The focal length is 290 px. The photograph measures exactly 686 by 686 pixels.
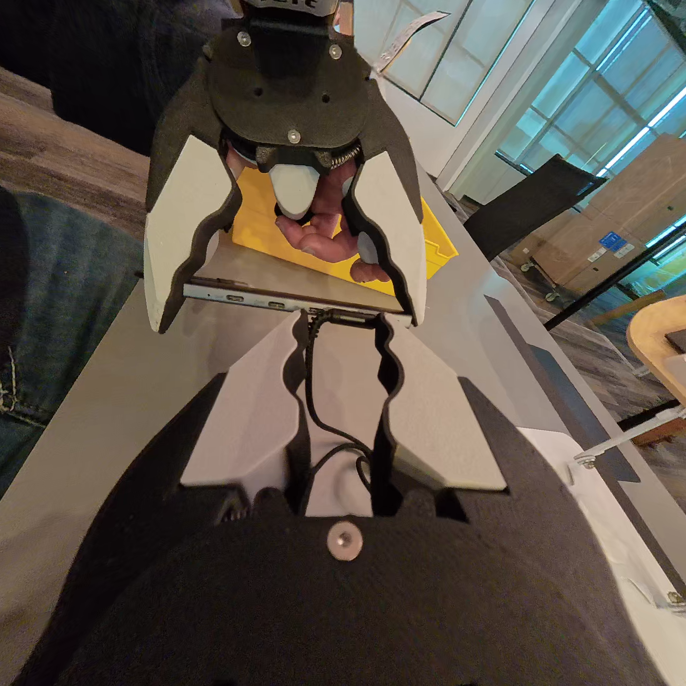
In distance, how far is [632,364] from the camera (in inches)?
132.68

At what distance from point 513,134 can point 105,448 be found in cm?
603.2

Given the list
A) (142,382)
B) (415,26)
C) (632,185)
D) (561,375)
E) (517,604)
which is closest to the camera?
(517,604)

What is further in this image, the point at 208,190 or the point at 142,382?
the point at 142,382

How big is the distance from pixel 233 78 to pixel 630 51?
6.493 metres

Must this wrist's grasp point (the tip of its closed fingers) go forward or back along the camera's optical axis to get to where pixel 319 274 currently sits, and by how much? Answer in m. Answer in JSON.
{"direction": "forward", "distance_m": 0.244}

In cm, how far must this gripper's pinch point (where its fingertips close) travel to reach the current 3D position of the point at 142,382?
16.0

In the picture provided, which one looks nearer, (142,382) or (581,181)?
(142,382)

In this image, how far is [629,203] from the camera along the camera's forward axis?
2.834m

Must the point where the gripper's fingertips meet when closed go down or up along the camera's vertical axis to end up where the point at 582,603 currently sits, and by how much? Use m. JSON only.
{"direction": "down", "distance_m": 0.056}

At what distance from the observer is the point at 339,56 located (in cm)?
13.4

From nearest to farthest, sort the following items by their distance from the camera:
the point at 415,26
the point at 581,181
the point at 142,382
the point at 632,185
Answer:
the point at 142,382 < the point at 581,181 < the point at 415,26 < the point at 632,185

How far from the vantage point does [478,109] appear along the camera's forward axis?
4.318 m

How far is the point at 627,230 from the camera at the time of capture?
288.1cm

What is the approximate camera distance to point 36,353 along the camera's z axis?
0.696 ft

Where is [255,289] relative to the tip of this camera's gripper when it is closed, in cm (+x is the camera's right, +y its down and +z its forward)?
(-4.6, -1.3, -0.1)

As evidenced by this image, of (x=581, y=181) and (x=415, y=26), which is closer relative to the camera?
(x=581, y=181)

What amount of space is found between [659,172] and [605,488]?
393.4 centimetres

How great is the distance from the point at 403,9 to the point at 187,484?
5406mm

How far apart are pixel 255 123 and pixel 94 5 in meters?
0.166

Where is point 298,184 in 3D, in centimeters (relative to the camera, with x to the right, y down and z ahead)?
(-2.5, -9.0, 16.3)

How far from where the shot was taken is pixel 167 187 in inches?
5.19

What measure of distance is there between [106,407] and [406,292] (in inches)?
7.99

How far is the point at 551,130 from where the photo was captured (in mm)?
4431

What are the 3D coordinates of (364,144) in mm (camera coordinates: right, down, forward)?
(11, -100, 145)

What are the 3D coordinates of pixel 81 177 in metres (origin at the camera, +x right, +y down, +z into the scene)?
(-1.189, -0.753, 1.311)

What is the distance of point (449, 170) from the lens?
4.745 metres
